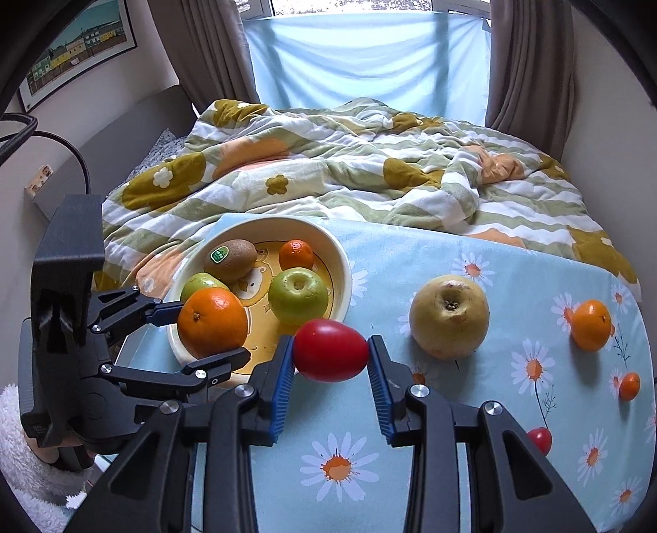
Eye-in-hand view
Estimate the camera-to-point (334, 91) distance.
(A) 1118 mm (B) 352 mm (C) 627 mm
(A) 1118 mm
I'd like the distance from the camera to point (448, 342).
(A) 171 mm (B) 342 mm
(A) 171 mm
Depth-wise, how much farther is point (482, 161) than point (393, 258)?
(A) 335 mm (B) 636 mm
(A) 335 mm
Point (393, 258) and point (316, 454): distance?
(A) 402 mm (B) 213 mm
(B) 213 mm
